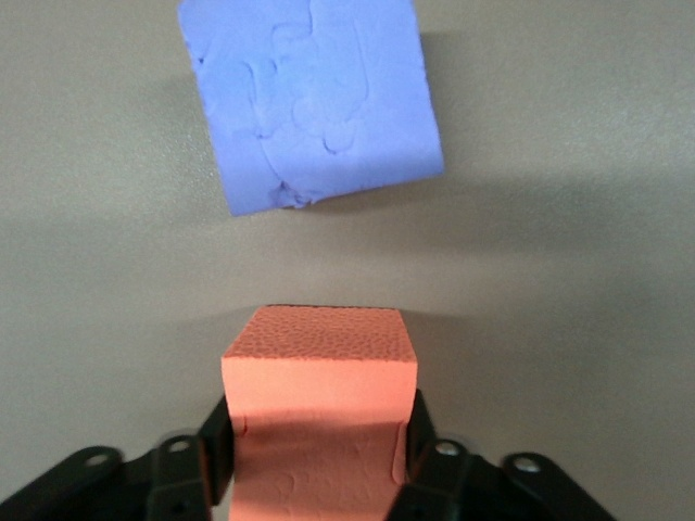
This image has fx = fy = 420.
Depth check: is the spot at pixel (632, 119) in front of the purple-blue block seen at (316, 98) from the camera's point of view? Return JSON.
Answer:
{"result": false}
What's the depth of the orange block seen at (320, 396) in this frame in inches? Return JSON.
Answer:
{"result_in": 5.1}
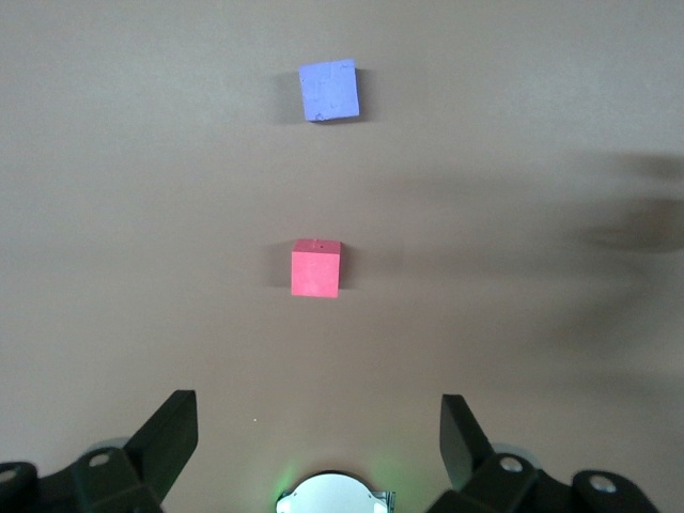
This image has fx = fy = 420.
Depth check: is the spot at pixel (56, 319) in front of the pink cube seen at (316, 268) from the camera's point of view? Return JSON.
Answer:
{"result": false}
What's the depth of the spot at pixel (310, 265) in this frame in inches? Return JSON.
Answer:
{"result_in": 20.5}
